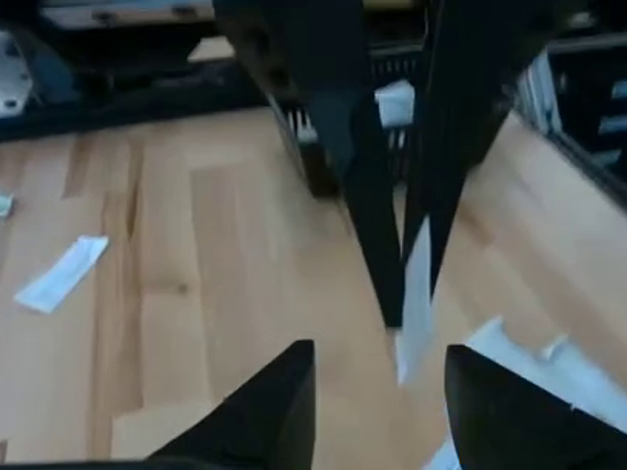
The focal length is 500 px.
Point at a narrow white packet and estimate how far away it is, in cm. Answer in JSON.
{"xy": [46, 290], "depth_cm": 27.8}
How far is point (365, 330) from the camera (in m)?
0.26
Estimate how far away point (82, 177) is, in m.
0.36
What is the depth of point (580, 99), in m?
0.50
